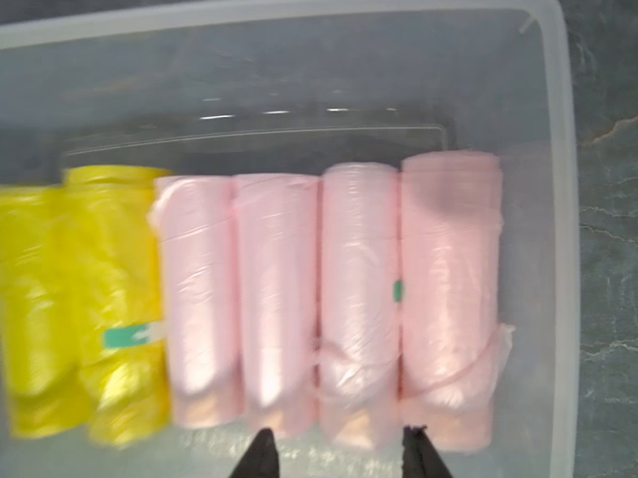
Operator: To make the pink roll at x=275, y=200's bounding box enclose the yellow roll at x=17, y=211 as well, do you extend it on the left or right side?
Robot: left
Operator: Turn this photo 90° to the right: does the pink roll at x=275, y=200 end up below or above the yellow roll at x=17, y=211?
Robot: below
